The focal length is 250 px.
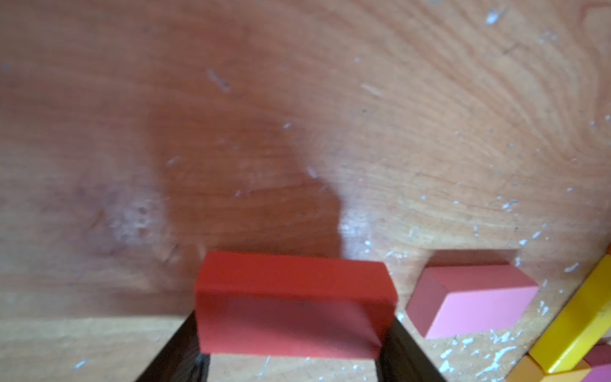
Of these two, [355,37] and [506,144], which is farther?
[506,144]

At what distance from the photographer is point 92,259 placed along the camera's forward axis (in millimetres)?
74

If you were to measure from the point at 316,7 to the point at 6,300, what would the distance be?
0.121 m

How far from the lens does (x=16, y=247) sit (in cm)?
6.6

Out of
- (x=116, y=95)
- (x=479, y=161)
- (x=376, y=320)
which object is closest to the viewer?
(x=116, y=95)

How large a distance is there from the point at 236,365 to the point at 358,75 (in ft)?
0.405

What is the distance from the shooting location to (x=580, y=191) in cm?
13.5

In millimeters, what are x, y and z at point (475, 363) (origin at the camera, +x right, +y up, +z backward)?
(118, -112, -187)

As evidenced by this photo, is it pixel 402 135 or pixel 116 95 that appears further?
pixel 402 135

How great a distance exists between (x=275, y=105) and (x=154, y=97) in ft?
0.105

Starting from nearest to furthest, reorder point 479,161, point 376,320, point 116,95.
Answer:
point 116,95, point 376,320, point 479,161

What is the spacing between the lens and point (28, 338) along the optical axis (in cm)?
7.9

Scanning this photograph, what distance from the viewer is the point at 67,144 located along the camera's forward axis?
5.9 centimetres

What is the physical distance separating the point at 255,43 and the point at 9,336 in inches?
4.55

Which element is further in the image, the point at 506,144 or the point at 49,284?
the point at 506,144

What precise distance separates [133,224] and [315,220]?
0.195 ft

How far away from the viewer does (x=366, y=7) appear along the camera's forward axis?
0.222ft

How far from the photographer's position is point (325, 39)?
6.8 centimetres

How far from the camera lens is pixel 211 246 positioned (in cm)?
8.5

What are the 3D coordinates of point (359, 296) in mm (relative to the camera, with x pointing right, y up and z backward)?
(16, -29, -77)

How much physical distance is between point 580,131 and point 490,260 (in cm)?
6.8

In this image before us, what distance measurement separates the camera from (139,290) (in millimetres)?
84

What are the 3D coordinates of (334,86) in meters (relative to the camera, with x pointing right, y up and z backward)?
(0.009, 0.030, -0.074)
